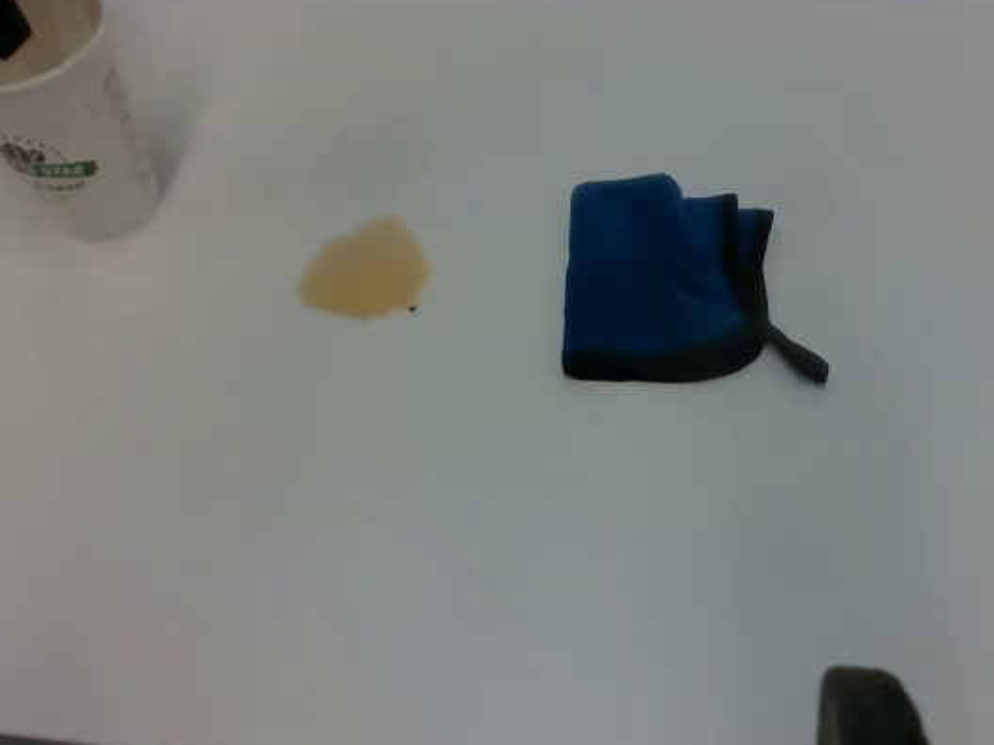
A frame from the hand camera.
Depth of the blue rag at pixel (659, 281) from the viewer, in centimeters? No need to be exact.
59 centimeters
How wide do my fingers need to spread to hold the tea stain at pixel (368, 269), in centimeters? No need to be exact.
7 centimeters
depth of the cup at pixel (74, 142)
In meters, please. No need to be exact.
0.57 meters
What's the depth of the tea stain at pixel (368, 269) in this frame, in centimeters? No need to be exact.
61 centimeters
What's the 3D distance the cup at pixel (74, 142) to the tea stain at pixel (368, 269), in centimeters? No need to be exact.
15 centimeters
